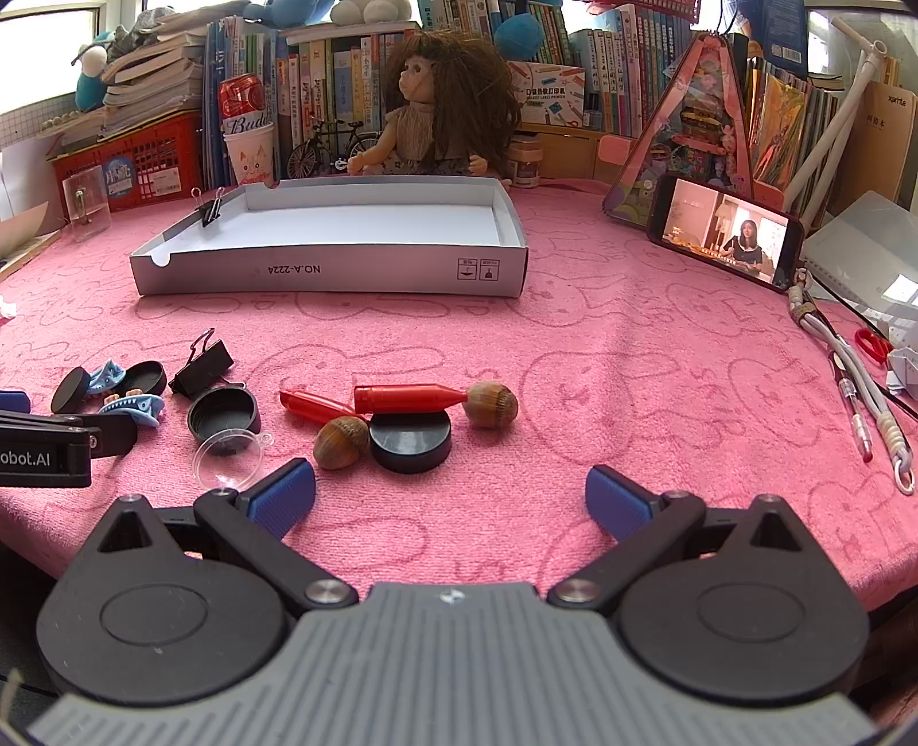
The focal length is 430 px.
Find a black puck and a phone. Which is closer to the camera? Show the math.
Black puck: pixel (406, 444), depth ≈ 16.1 cm
Phone: pixel (703, 221), depth ≈ 36.6 cm
Depths: 16.1 < 36.6
Closer: black puck
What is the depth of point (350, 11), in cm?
49.1
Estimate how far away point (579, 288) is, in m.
0.30
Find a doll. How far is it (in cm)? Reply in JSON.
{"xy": [454, 117], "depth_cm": 45.4}
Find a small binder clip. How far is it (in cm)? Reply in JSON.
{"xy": [205, 369], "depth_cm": 19.3}
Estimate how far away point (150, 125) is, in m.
0.48
